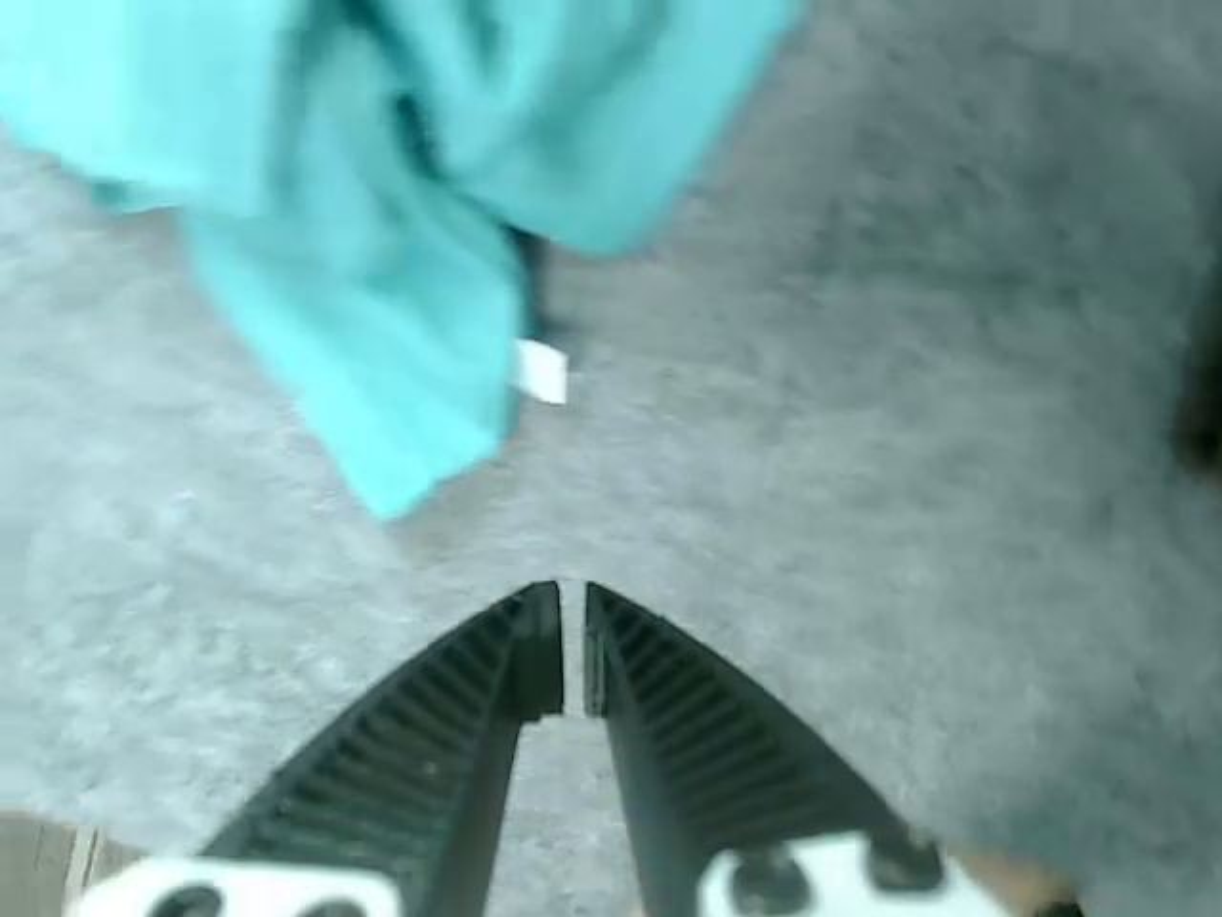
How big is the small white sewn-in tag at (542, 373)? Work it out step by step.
Real size ≈ 1.4 cm
Edges: (542, 344), (542, 402)
Size in pixels = 402 - 344 = 58 px
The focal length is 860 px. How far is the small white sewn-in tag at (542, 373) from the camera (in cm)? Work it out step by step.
Distance from the camera = focal length × real size / size in pixels = 860 × 1.4 / 58 = 20.8 cm
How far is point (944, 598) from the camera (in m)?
0.23
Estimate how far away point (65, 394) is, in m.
0.24
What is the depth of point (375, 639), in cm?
25.2
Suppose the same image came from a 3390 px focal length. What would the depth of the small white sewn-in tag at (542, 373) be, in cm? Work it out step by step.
Distance from the camera = focal length × real size / size in pixels = 3390 × 1.4 / 58 = 81.8 cm
